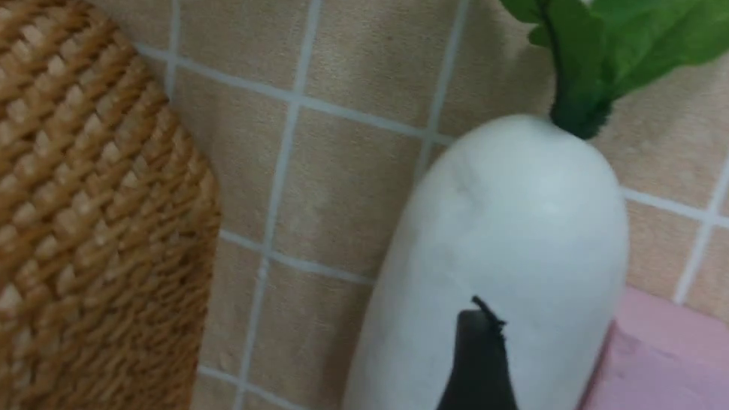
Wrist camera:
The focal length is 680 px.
The surface at (652, 107) sits deeper in the scene than the white radish located at (504, 248), by 3.0 cm.
The surface at (145, 25) sits deeper in the scene than the surface at (552, 217), by 6.1 cm.
The surface at (270, 221) sits deeper in the scene than the surface at (502, 16), by 2.9 cm.
The surface at (351, 53) sits deeper in the scene than the surface at (409, 322), by 3.6 cm.
Going straight from the white radish located at (504, 248) to the surface at (409, 322) covers 2.7 cm.
The Euclidean distance from the surface at (552, 217) to the surface at (270, 221) measures 9.4 cm.
